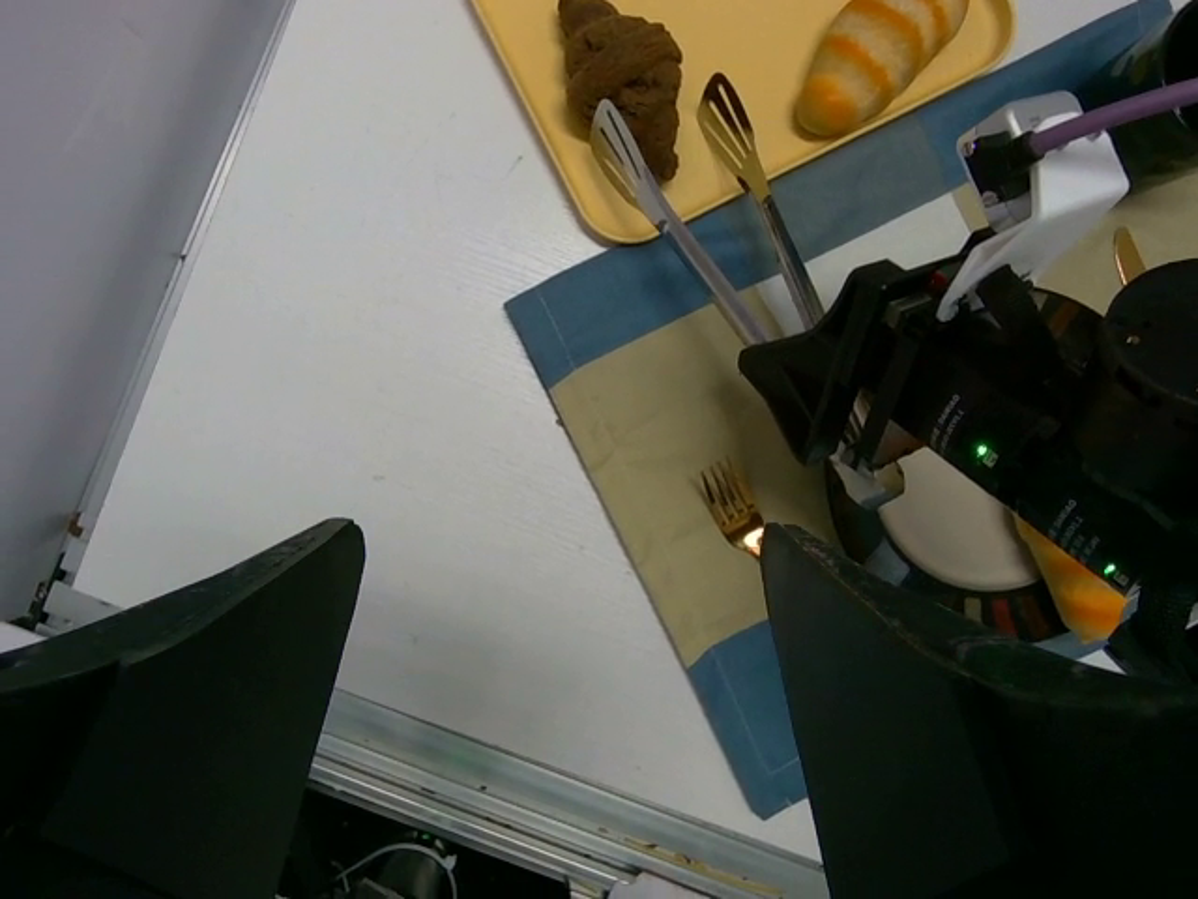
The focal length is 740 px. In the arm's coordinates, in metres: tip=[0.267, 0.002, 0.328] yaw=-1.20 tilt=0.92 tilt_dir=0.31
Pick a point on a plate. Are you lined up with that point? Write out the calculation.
Plate: at (935, 553)
Spot straight below the gripper: (541, 500)
Offset right in the picture ≈ 0.249 m
Offset up in the picture ≈ -0.032 m
Picture right, in the arm's axes = (cos(yaw), sin(yaw)) = (cos(-1.20), sin(-1.20)) = (0.362, -0.932)
Picture up, in the arm's axes = (-sin(yaw), cos(yaw)) = (0.932, 0.362)
Move = offset right * picture right + offset up * picture up = 0.249 * (0.362, -0.932) + (-0.032) * (0.932, 0.362) = (0.060, -0.244) m
Target = tip + move = (0.267, 0.002) + (0.060, -0.244) = (0.327, -0.242) m
Length of the move = sqrt(0.060^2 + (-0.244)^2) = 0.251 m
Lined up (within 0.02 m)? 0.251 >= 0.02, so no
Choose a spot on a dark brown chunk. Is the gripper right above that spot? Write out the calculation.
Dark brown chunk: at (628, 68)
Spot straight below the gripper: (541, 500)
Offset right in the picture ≈ 0.048 m
Offset up in the picture ≈ 0.248 m
Picture right, in the arm's axes = (cos(yaw), sin(yaw)) = (cos(-1.20), sin(-1.20)) = (0.362, -0.932)
Picture up, in the arm's axes = (-sin(yaw), cos(yaw)) = (0.932, 0.362)
Move = offset right * picture right + offset up * picture up = 0.048 * (0.362, -0.932) + 0.248 * (0.932, 0.362) = (0.249, 0.045) m
Target = tip + move = (0.267, 0.002) + (0.249, 0.045) = (0.516, 0.047) m
Length of the move = sqrt(0.249^2 + 0.045^2) = 0.253 m
Lined up (within 0.02 m)? 0.253 >= 0.02, so no
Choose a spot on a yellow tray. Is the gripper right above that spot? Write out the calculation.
Yellow tray: at (766, 34)
Spot straight below the gripper: (541, 500)
Offset right in the picture ≈ 0.143 m
Offset up in the picture ≈ 0.298 m
Picture right, in the arm's axes = (cos(yaw), sin(yaw)) = (cos(-1.20), sin(-1.20)) = (0.362, -0.932)
Picture up, in the arm's axes = (-sin(yaw), cos(yaw)) = (0.932, 0.362)
Move = offset right * picture right + offset up * picture up = 0.143 * (0.362, -0.932) + 0.298 * (0.932, 0.362) = (0.330, -0.025) m
Target = tip + move = (0.267, 0.002) + (0.330, -0.025) = (0.597, -0.023) m
Length of the move = sqrt(0.330^2 + (-0.025)^2) = 0.331 m
Lined up (within 0.02 m)? 0.331 >= 0.02, so no
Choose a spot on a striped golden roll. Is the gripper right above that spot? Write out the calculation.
Striped golden roll: at (878, 55)
Spot straight below the gripper: (541, 500)
Offset right in the picture ≈ 0.199 m
Offset up in the picture ≈ 0.267 m
Picture right, in the arm's axes = (cos(yaw), sin(yaw)) = (cos(-1.20), sin(-1.20)) = (0.362, -0.932)
Picture up, in the arm's axes = (-sin(yaw), cos(yaw)) = (0.932, 0.362)
Move = offset right * picture right + offset up * picture up = 0.199 * (0.362, -0.932) + 0.267 * (0.932, 0.362) = (0.321, -0.089) m
Target = tip + move = (0.267, 0.002) + (0.321, -0.089) = (0.588, -0.087) m
Length of the move = sqrt(0.321^2 + (-0.089)^2) = 0.333 m
Lined up (within 0.02 m)? 0.333 >= 0.02, so no
